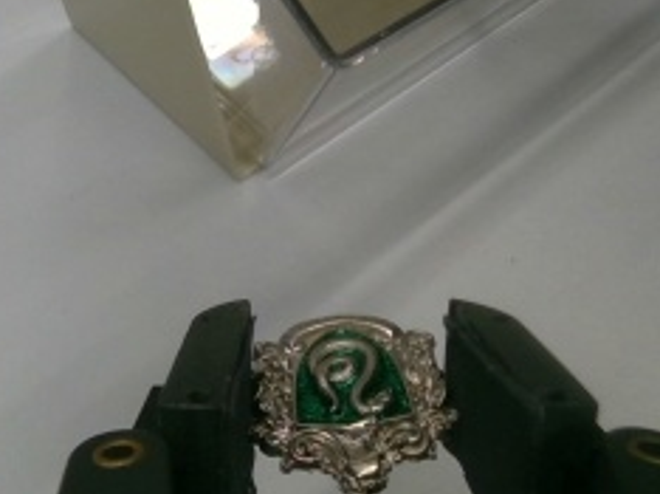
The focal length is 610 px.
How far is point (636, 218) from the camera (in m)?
0.22
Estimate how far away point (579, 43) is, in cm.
26.7
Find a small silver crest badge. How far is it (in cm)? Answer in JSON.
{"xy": [348, 402], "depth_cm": 8.5}
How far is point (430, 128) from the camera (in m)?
0.24
